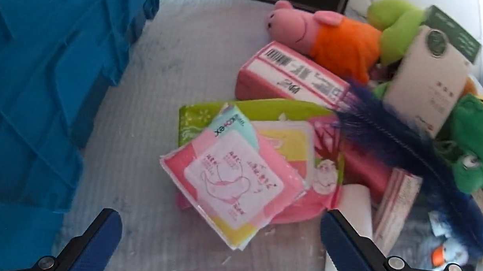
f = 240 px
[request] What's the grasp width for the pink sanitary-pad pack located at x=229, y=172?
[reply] 7.9 cm
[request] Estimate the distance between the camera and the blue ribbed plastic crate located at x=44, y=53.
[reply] 10.1 cm
